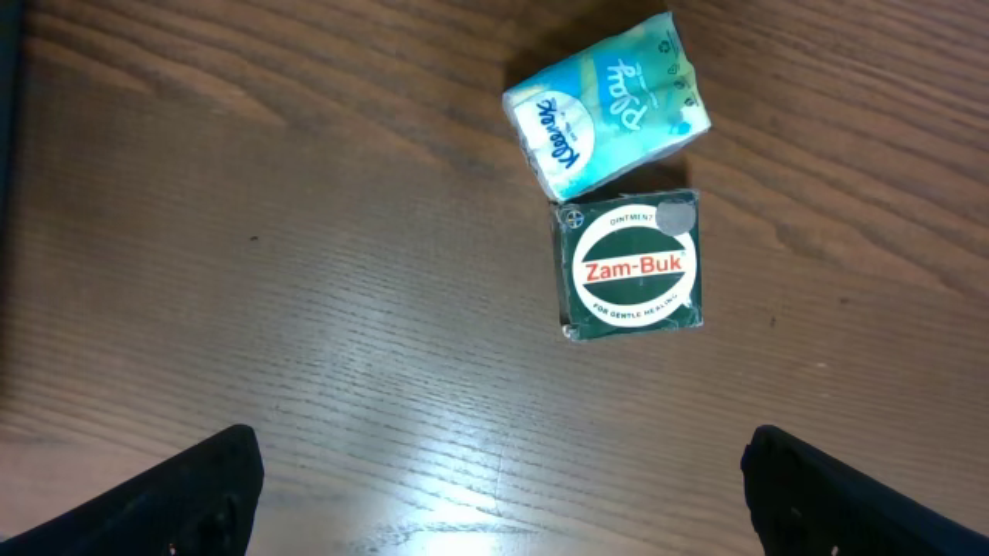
Q: How far in front of the tool tip does the packet at pixel <606, 110> sit along the tool axis, ignoring sideways offset?
a) 141 millimetres
b) 270 millimetres
A: a
Q: I'm trying to aim at the packet at pixel <606, 110> — tell me the sideways and up/down shift.
a) left by 44 millimetres, up by 45 millimetres
b) right by 44 millimetres, up by 45 millimetres
c) left by 44 millimetres, down by 45 millimetres
d) right by 44 millimetres, down by 45 millimetres
A: b
